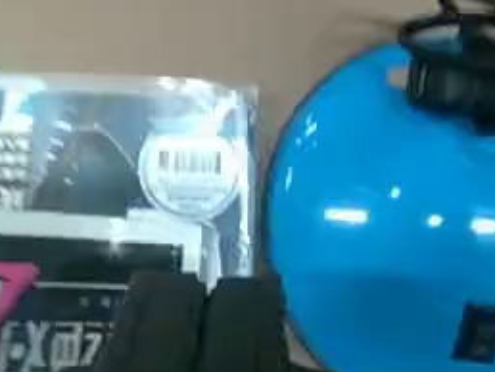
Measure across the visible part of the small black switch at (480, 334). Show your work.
Real size ≈ 1.9 cm
Edge pixels: (474, 360), (488, 304)
Size in pixels = √((488 - 474)² + (360 - 304)²) = 58 px
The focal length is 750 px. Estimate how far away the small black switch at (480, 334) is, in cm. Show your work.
Distance from the camera = focal length · real size / size in pixels = 750 · 1.9 / 58 = 24.6 cm
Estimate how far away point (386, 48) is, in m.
0.277
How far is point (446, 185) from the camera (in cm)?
26.9
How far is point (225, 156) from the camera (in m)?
0.258
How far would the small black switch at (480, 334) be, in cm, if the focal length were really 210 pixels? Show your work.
Distance from the camera = focal length · real size / size in pixels = 210 · 1.9 / 58 = 6.9 cm
